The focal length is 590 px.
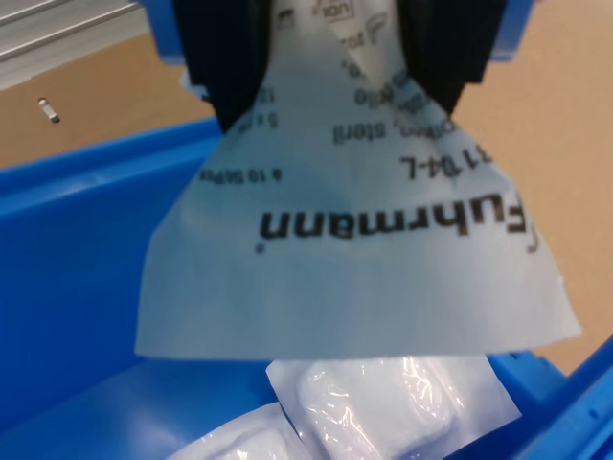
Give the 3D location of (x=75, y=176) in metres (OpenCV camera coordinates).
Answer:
(-0.074, -0.017, 0.190)

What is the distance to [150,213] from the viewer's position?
0.208m

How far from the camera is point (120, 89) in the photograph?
0.403 meters

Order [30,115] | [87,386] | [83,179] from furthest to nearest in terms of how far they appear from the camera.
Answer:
[30,115] > [87,386] > [83,179]

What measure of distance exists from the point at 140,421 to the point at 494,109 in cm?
29.7

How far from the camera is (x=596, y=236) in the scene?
350mm

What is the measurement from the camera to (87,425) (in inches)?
10.72

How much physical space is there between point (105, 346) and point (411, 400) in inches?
5.29

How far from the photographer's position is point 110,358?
27.3cm

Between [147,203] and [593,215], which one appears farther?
[593,215]

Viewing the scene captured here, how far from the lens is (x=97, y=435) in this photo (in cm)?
27.0

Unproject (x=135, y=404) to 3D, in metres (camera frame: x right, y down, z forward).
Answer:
(-0.081, 0.082, 0.278)

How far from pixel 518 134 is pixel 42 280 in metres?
0.308

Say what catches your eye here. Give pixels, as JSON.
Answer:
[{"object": "flat white sachet", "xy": [354, 248]}]

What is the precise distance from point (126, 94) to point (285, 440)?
265mm

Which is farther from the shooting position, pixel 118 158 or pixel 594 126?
pixel 594 126

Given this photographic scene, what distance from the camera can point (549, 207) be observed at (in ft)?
1.183

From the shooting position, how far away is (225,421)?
0.276 meters
